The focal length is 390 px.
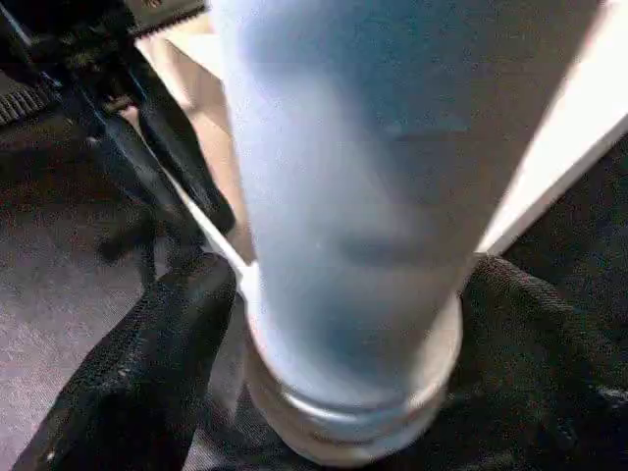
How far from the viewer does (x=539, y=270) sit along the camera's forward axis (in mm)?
179

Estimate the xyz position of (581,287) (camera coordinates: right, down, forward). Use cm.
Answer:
(12.3, 2.3, 17.5)

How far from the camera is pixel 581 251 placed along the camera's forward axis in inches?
7.34

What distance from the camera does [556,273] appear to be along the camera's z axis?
0.179m

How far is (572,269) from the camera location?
0.592 feet

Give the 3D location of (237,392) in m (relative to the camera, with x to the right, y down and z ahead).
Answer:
(-0.032, 0.064, 0.160)

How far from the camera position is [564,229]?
0.636ft

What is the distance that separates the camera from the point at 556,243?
7.43 inches

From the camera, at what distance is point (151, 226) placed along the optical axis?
211 millimetres

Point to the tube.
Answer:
[353, 196]

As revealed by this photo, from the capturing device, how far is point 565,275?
7.03 inches
